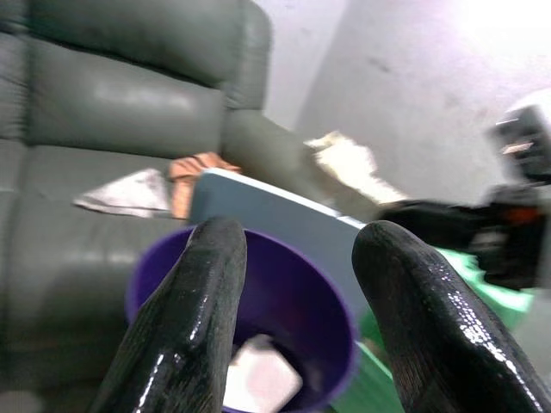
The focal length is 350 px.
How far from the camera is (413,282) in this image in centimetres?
7.0

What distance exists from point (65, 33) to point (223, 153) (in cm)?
50.9

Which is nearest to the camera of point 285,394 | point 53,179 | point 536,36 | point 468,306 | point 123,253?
point 468,306

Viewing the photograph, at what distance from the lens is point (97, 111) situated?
0.894m

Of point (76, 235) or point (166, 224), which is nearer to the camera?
point (76, 235)

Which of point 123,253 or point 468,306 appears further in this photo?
point 123,253

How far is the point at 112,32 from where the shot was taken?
0.890 meters

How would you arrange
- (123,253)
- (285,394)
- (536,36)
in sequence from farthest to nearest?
(536,36) > (123,253) > (285,394)

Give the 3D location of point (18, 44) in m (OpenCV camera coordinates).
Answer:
(-0.633, -0.387, 0.841)

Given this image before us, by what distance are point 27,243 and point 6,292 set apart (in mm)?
79

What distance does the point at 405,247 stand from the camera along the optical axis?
79 millimetres

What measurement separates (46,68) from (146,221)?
1.615ft

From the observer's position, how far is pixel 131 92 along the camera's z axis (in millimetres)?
937

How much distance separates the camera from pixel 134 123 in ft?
3.088

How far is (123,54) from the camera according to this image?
937 mm

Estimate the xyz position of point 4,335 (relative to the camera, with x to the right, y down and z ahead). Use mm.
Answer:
(-425, 203, 535)

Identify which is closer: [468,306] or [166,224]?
[468,306]

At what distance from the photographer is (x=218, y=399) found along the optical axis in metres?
0.067

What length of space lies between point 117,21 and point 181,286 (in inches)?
40.51

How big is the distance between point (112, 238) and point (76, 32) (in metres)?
0.584

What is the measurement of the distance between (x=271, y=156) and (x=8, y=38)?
0.693 meters

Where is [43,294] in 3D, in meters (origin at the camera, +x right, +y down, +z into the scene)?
(-0.368, 0.141, 0.539)

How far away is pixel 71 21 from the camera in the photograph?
0.854 meters
